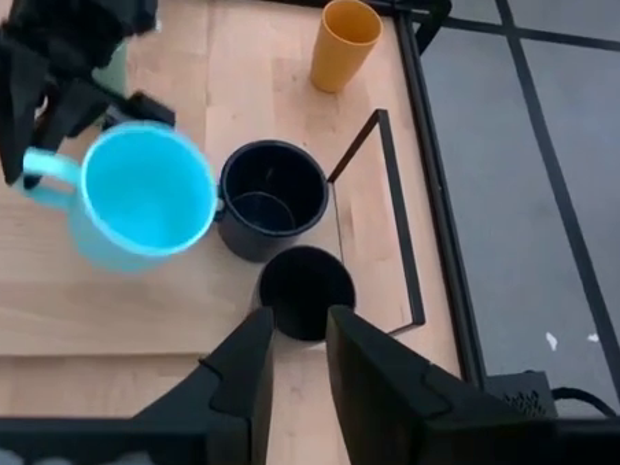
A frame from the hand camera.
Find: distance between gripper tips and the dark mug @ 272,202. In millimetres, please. That's about 401 millimetres.
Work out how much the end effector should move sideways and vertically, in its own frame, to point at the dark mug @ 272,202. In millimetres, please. You'd move 7 millimetres right and 72 millimetres down.
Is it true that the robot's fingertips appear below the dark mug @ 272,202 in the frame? Yes.
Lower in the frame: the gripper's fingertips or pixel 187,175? The gripper's fingertips are lower in the frame.
